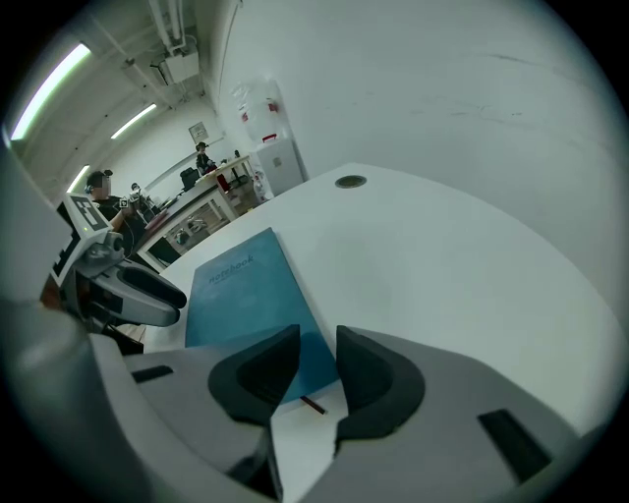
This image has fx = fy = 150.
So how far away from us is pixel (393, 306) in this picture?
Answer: 12.0 cm.
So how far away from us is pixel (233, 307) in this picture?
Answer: 14.0 cm.
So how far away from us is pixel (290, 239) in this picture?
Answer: 21.8 cm.
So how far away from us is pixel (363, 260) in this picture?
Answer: 16.2 cm.
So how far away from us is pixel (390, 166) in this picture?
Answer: 48.6 cm.
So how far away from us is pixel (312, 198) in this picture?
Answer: 29.0 cm.
